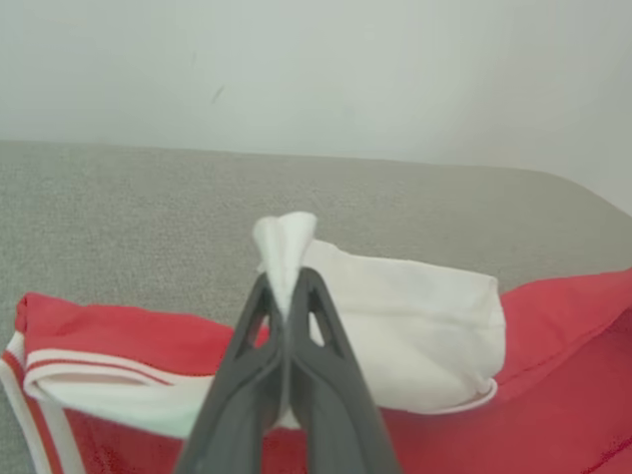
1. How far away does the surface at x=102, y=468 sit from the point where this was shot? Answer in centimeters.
16.2
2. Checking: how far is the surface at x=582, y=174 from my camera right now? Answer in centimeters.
96.8
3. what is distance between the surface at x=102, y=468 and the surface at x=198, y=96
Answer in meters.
0.459
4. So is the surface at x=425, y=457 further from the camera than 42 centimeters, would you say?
No
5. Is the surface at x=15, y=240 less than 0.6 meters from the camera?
Yes
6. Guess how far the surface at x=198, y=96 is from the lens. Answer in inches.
21.6
